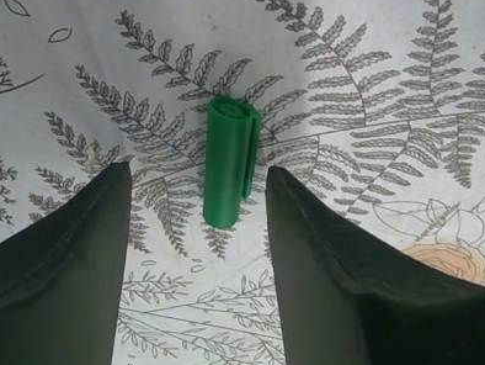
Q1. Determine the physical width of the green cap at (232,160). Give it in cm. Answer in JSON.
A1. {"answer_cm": 1.4}

